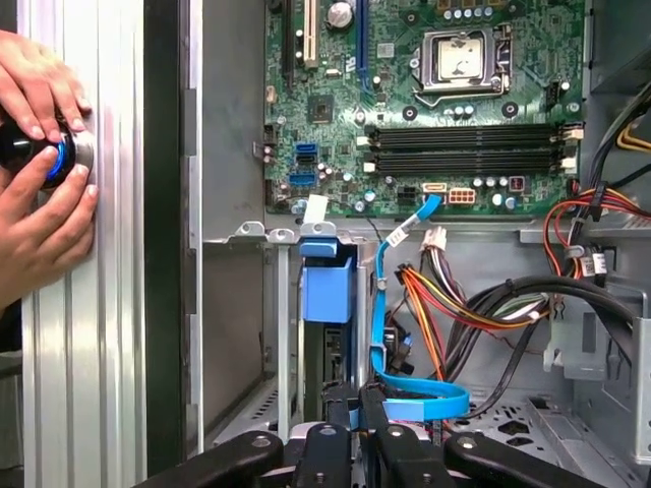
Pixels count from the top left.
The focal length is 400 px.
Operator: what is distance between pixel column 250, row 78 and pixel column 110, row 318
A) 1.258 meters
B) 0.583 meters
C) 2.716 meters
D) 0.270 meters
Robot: D)
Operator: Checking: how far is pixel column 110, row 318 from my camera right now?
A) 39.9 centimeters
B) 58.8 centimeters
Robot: A)
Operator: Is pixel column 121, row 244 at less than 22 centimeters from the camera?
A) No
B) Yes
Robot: A)
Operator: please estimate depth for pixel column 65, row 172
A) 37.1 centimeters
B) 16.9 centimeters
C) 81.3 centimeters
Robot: A)
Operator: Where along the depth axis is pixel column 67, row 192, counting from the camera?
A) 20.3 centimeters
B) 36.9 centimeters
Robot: B)
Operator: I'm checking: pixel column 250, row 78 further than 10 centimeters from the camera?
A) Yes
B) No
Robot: A)
